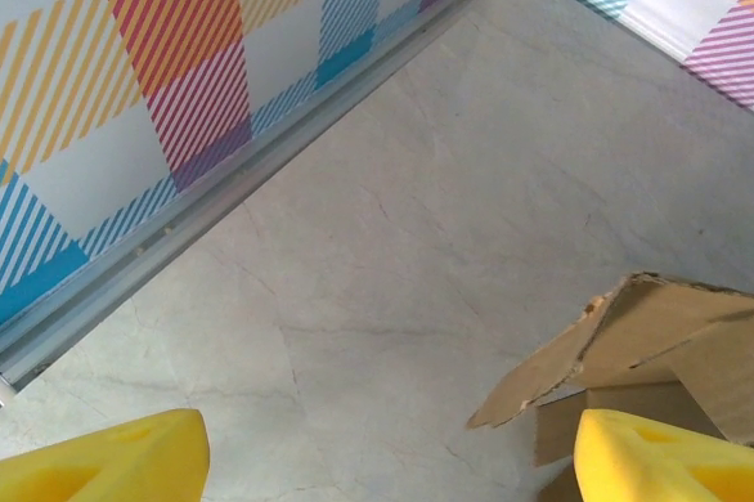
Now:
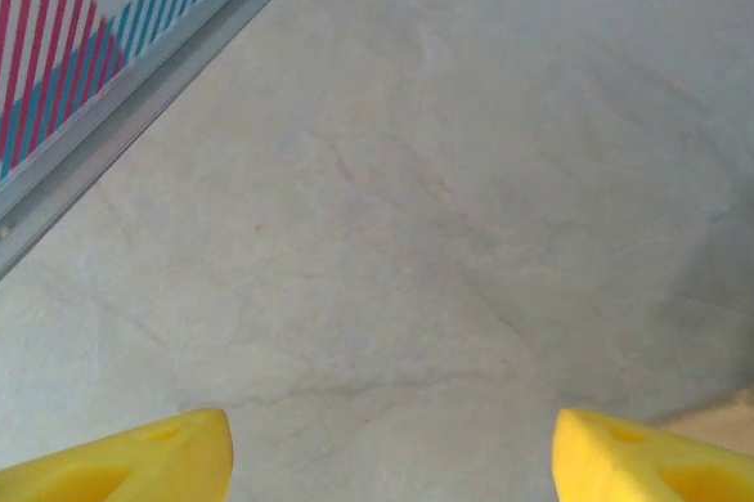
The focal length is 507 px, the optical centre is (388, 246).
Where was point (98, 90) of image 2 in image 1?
[234, 152]
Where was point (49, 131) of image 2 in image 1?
[204, 173]
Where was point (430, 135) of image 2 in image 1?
[434, 198]
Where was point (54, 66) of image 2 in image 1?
[218, 137]
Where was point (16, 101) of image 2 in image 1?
[195, 154]
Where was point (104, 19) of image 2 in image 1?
[249, 114]
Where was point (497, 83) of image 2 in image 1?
[477, 172]
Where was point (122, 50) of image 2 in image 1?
[252, 131]
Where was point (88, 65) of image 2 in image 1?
[234, 137]
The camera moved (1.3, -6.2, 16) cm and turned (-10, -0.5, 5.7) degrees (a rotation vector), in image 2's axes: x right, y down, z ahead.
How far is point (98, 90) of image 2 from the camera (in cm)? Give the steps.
Match in image 1: (234, 152)
Lens distortion: small
Without the rotation = (234, 152) rotated by (10, 0.5, -5.7) degrees = (218, 74)
Disparity in x = 218 - 98 = 120 px
Pixels from centre = 218 - 388 = -170 px
Depth = (focal length * move right - pixels from centre * move ahead) / disparity = (507 * 1.3 - (-170) * 16) / 120 = (659.1 - (-2720)) / 120 = 3379.1 / 120 = 28.2 cm
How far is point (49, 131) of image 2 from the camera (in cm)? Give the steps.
Match in image 1: (204, 173)
Lens distortion: small
Without the rotation = (204, 173) rotated by (10, 0.5, -5.7) degrees = (191, 99)
Disparity in x = 191 - 49 = 142 px
Pixels from centre = 191 - 388 = -197 px
Depth = (focal length * move right - pixels from centre * move ahead) / disparity = (507 * 1.3 - (-197) * 16) / 142 = (659.1 - (-3152)) / 142 = 3811.1 / 142 = 26.8 cm
